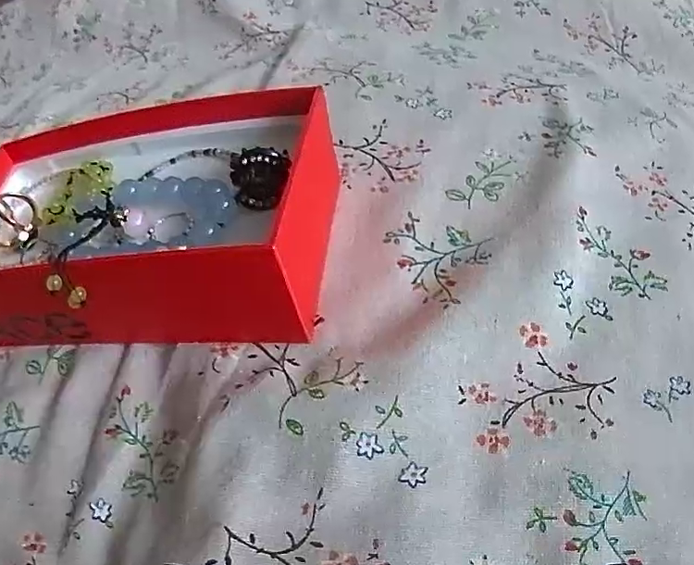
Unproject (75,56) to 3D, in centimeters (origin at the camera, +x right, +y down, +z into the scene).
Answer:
(-25.3, -22.5, 46.6)

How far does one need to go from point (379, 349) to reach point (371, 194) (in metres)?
0.090

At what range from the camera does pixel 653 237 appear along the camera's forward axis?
240 millimetres

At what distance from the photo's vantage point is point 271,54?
398 millimetres

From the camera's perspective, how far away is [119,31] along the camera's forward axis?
0.459 meters

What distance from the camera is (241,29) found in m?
0.426

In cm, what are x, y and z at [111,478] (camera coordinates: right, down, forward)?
(-9.4, 7.2, 20.0)

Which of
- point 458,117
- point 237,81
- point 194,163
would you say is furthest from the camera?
point 237,81

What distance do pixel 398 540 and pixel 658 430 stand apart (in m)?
0.105

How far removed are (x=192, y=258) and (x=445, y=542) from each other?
0.409 feet

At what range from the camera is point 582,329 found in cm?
21.4

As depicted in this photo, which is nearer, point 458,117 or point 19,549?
point 19,549

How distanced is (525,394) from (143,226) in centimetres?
16.5

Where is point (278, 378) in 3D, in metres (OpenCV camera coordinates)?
(-0.026, 0.035, 0.209)

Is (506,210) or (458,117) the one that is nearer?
(506,210)

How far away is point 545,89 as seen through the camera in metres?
0.316

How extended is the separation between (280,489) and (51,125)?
0.333m

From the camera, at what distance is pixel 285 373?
0.693 feet

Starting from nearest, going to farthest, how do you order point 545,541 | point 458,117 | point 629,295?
1. point 545,541
2. point 629,295
3. point 458,117

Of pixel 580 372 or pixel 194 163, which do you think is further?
pixel 194 163

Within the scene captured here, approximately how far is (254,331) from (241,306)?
0.018 meters

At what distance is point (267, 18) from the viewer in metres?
0.428

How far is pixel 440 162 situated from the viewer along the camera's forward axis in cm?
28.0
